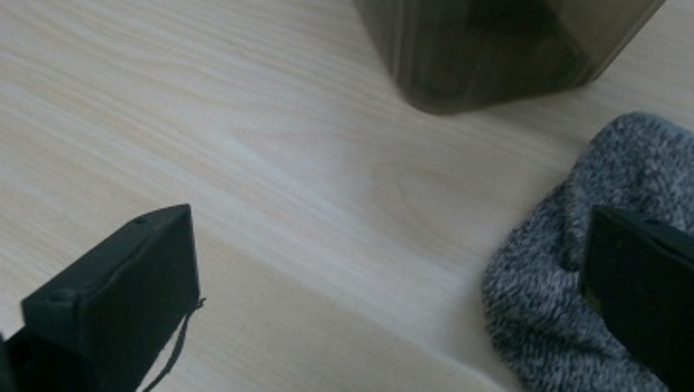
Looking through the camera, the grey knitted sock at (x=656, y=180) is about 0.16 metres away.
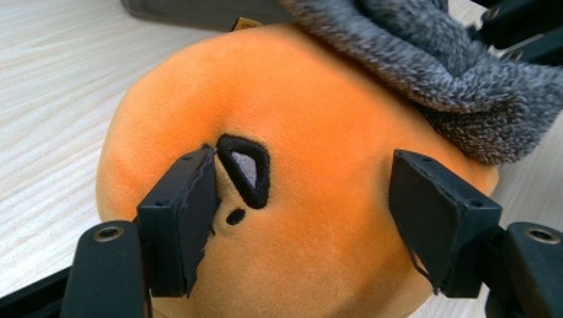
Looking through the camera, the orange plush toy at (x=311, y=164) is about 0.10 metres away.
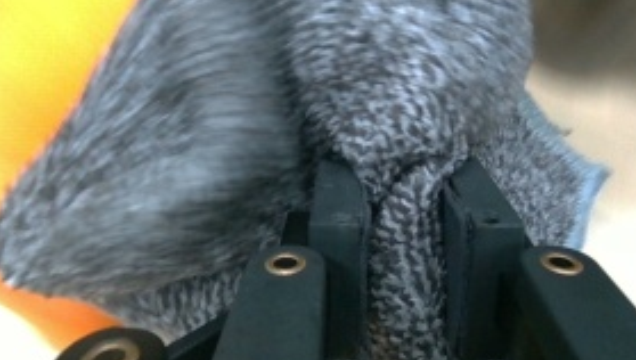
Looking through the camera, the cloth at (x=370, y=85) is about 0.08 metres away.
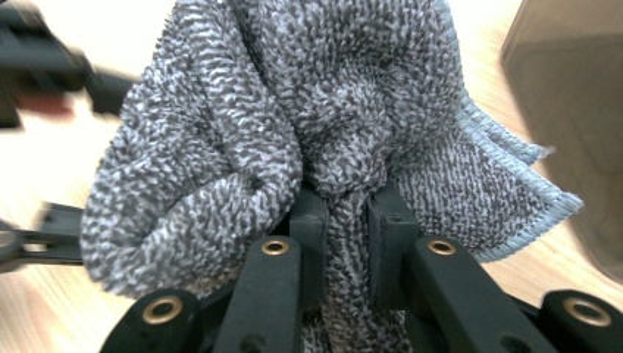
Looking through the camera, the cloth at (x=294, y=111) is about 0.08 metres away.
